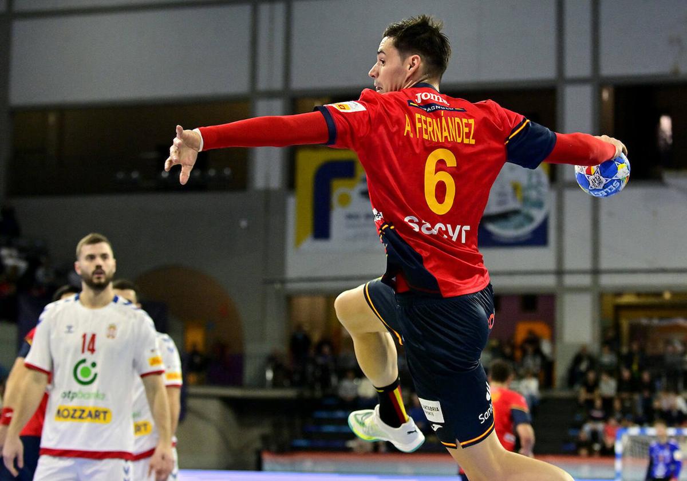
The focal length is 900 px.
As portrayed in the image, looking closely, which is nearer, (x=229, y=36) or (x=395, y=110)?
(x=395, y=110)

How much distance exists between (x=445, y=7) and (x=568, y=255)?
256 inches

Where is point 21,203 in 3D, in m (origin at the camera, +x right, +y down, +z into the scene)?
(-8.62, -0.99, 24.05)

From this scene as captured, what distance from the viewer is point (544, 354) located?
1991 centimetres

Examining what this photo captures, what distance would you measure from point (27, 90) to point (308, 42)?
7954mm

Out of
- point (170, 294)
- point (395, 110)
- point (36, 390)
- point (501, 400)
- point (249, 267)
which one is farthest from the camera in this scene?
point (170, 294)

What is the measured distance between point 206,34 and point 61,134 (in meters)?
5.53

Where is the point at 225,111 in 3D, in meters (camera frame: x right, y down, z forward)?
(-3.41, -3.72, 25.88)

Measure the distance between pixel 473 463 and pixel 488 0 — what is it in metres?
19.4

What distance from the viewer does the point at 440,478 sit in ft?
52.5

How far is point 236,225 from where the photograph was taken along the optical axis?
899 inches

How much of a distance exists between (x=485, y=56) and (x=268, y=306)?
26.4ft

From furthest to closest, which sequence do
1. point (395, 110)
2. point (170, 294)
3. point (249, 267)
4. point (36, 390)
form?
point (170, 294) → point (249, 267) → point (36, 390) → point (395, 110)

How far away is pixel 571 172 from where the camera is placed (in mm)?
20875

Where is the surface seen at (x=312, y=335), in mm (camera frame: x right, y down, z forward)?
(-886, 2708, 25516)

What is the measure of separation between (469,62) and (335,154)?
394 cm

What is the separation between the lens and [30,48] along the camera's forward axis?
24484 millimetres

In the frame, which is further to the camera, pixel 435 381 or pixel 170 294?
pixel 170 294

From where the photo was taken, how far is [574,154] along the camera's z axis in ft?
12.4

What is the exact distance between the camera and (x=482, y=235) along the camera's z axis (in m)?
21.2

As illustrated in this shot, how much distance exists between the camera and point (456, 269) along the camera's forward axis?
11.7 feet

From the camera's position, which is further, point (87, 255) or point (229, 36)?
point (229, 36)

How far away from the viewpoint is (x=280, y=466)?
17.9m
